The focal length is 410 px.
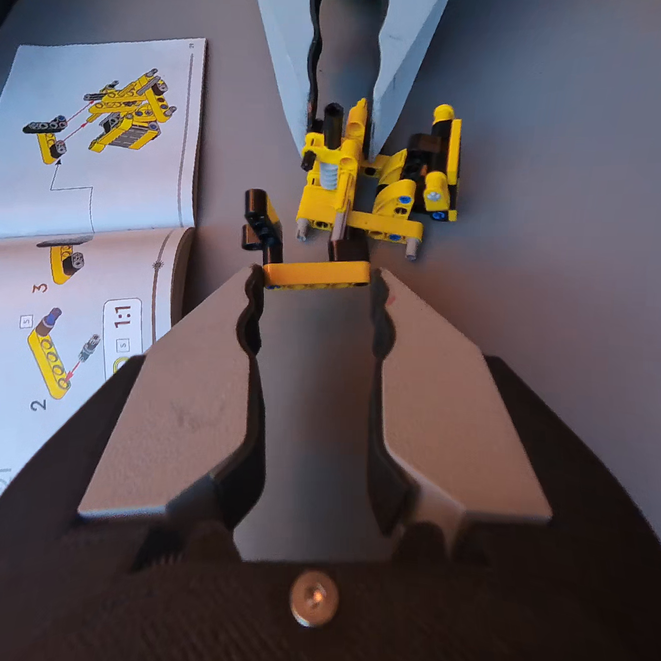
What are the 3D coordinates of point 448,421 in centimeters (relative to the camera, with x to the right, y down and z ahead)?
(2.2, 1.7, 7.9)

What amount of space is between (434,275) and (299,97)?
9.1 centimetres

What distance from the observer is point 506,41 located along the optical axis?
8.64 inches

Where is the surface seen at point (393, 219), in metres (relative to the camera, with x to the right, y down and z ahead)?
(0.026, -0.046, 0.170)

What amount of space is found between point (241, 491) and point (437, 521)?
0.033 meters

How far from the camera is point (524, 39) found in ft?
0.723

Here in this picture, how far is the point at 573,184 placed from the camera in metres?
0.193

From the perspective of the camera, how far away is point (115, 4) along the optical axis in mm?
225

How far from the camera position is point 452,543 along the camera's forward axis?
0.222ft

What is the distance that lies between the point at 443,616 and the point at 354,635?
1.1cm

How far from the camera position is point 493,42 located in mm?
219

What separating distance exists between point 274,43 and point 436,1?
62 millimetres

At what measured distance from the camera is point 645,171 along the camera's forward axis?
196 millimetres

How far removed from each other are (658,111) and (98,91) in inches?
11.17

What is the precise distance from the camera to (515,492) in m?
0.068

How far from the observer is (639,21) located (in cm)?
22.5

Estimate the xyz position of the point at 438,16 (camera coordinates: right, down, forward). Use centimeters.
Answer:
(4.0, -11.6, 14.8)
